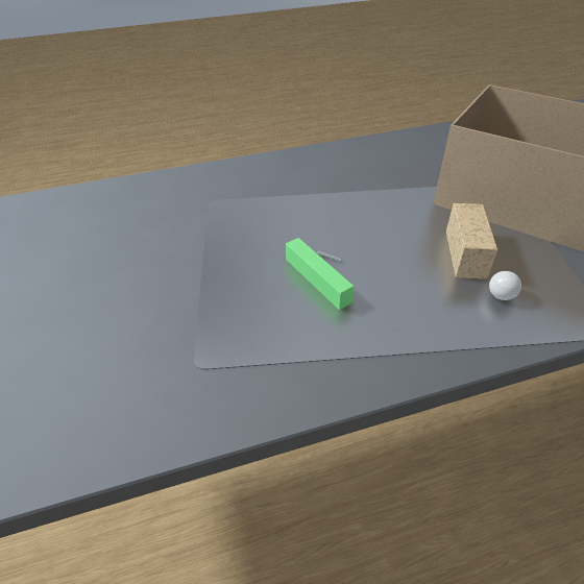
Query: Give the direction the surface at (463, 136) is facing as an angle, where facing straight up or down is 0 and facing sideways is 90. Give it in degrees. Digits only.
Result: 90
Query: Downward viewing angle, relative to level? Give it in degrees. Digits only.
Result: 44
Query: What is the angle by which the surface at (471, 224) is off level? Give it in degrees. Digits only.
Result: 0
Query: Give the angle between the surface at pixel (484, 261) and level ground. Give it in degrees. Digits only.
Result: 90
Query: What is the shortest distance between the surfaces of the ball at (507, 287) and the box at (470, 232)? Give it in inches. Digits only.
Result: 0.5
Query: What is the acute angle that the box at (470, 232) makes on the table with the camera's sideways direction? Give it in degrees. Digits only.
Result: 84
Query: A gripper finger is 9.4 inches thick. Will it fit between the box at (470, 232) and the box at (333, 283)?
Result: No.
